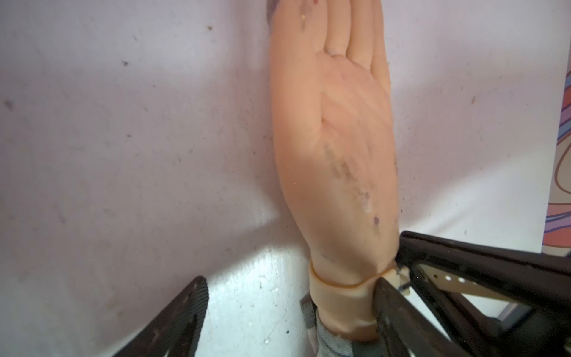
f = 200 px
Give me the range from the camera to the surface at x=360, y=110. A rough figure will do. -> 3 in
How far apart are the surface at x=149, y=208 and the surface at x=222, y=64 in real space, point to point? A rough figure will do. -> 3 in
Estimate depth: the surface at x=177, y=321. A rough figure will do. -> 3 in
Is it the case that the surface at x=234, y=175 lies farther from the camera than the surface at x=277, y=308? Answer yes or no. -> no
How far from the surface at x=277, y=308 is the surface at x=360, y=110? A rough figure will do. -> 5 in
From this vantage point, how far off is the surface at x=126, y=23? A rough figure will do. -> 3 in
